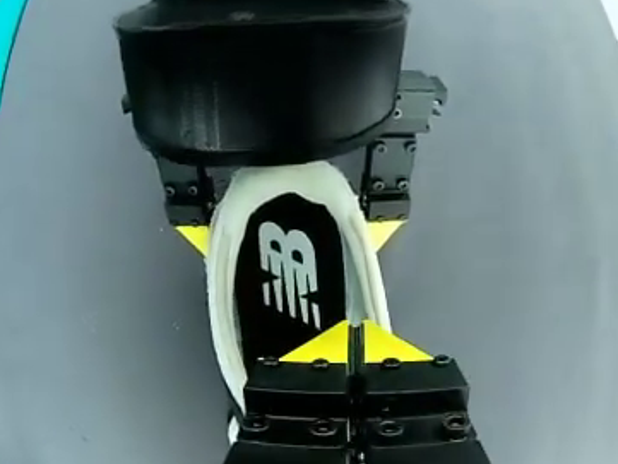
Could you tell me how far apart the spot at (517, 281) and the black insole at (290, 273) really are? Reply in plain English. The direct distance between the spot at (517, 281) and the black insole at (290, 273) works out to 183 mm.
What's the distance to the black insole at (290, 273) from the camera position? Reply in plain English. The black insole at (290, 273) is at a depth of 192 mm.
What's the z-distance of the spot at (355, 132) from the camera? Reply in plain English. The estimated depth of the spot at (355, 132) from the camera is 74 mm.
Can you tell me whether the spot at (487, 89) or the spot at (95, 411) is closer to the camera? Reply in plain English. In the comparison between the spot at (487, 89) and the spot at (95, 411), the closer to the camera is the spot at (95, 411).
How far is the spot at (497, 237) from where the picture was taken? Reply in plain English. The camera sees the spot at (497, 237) at a depth of 248 mm.
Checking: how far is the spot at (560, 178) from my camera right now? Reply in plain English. The z-distance from the camera to the spot at (560, 178) is 256 mm.
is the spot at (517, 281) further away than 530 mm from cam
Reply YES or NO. NO
